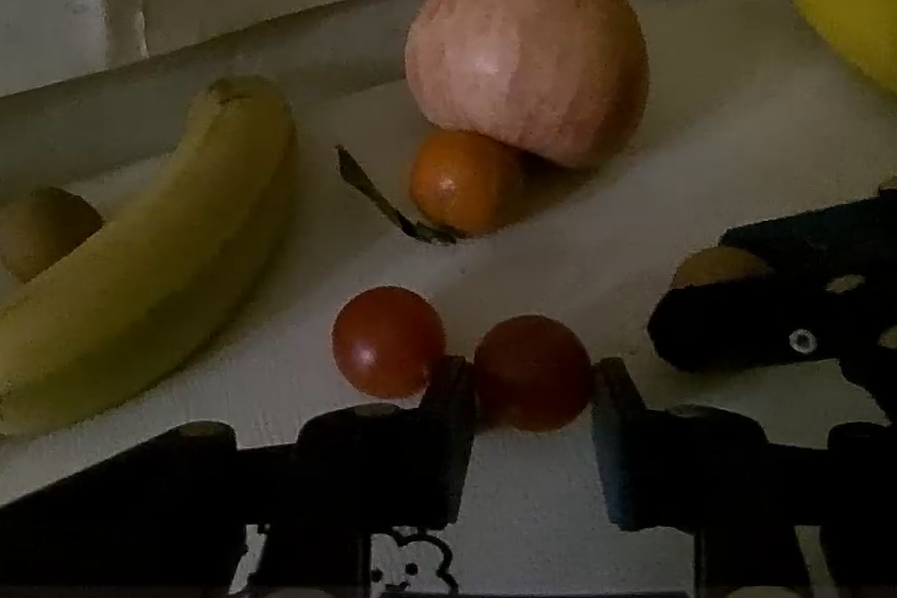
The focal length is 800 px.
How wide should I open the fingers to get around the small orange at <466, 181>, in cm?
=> 3 centimeters
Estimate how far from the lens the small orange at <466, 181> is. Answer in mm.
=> 202 millimeters
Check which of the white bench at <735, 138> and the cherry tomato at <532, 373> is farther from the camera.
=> the white bench
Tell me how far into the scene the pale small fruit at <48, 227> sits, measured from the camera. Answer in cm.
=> 17 centimeters
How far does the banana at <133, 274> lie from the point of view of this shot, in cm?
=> 16 centimeters
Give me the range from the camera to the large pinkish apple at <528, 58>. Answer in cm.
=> 20 centimeters
